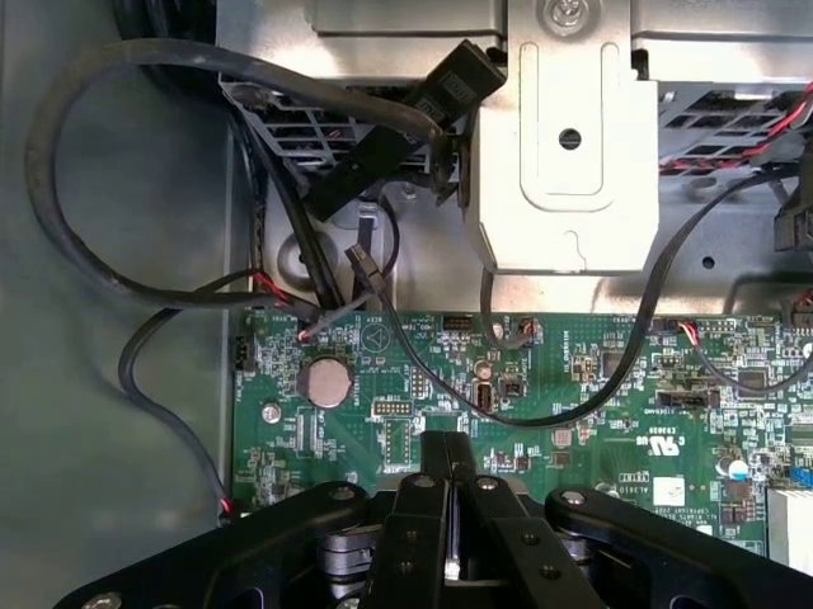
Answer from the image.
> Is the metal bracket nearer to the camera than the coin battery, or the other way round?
metal bracket
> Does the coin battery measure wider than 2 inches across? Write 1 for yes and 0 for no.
0
